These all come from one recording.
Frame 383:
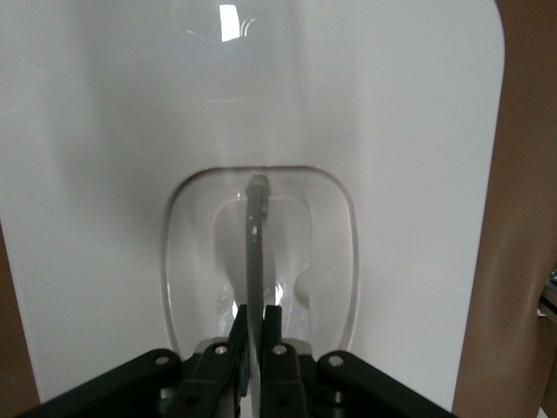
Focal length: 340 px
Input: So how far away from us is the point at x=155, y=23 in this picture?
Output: 18.2 cm
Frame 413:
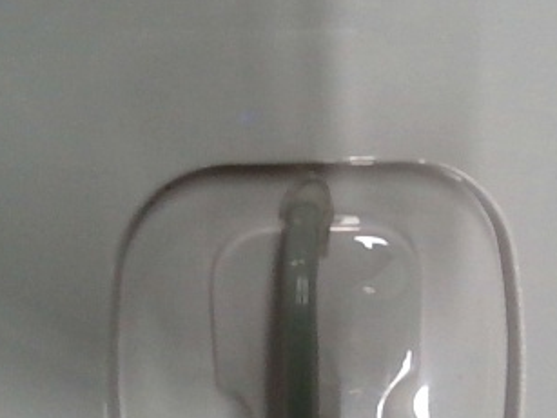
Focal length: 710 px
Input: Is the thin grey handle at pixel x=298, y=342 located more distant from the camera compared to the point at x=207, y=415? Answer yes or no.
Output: no
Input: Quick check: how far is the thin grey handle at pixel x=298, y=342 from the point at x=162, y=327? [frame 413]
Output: 5.0 cm
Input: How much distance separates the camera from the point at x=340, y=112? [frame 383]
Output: 20.8 cm
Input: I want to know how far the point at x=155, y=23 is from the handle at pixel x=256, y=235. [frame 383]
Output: 12.8 cm
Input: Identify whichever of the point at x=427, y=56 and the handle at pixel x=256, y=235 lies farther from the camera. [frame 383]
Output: the point at x=427, y=56
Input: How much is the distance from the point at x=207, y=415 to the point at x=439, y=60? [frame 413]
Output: 12.0 cm
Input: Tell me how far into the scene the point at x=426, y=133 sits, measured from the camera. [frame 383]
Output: 23.4 cm
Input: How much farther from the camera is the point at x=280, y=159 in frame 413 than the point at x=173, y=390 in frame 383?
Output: 8.5 cm
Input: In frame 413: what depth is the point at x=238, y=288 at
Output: 19.9 cm
